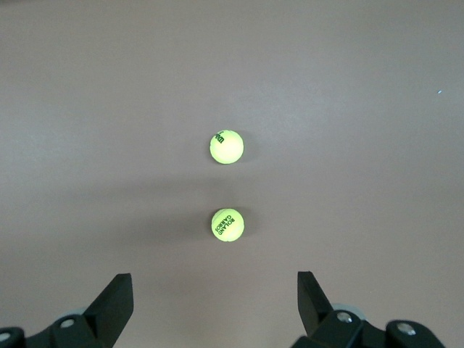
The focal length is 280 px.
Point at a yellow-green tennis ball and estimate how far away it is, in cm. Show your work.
Position in the image: (228, 224)
Opposite edges: (228, 209), (228, 241)
Apparent size = 241 − 209 = 32 px
True size ≈ 6.4 cm
Distance = focal length × true size / apparent size = 280 × 6.4 / 32 = 56.0 cm
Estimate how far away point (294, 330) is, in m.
0.649
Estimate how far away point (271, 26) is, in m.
0.571
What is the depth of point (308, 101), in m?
0.589
